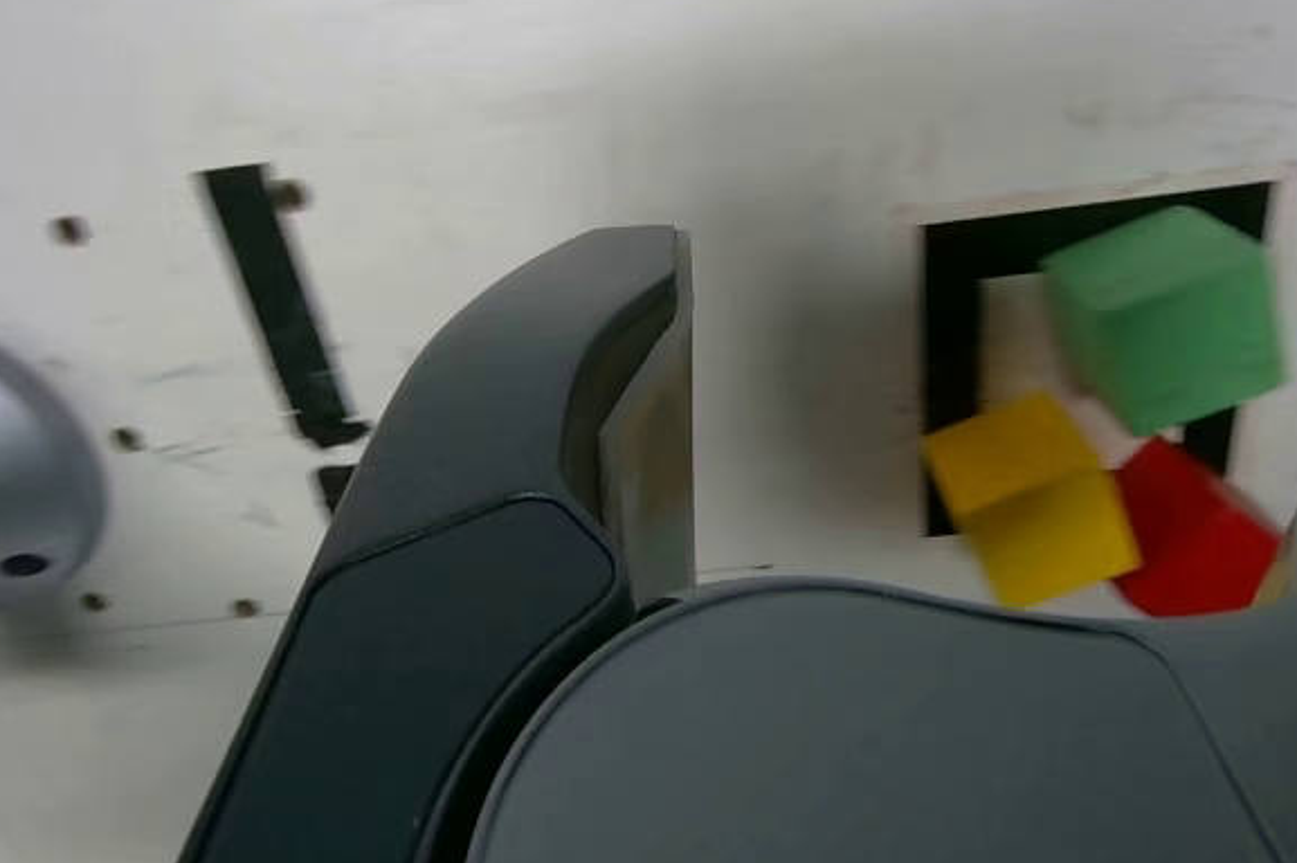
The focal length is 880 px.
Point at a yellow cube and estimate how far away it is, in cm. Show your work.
Location: (1030, 502)
Opposite edges: (992, 411), (1073, 587)
Size in the image = sqrt((1073 - 992)**2 + (587 - 411)**2) = 194 px
Physical size ~ 5.3 cm
Distance from the camera = focal length * physical size / size in the image = 880 * 5.3 / 194 = 24.0 cm
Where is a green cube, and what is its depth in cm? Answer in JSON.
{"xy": [1165, 313], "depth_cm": 20.9}
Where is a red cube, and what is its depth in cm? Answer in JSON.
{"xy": [1187, 531], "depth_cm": 23.8}
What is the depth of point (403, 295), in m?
0.248
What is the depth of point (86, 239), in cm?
24.0
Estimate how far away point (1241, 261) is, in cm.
20.4
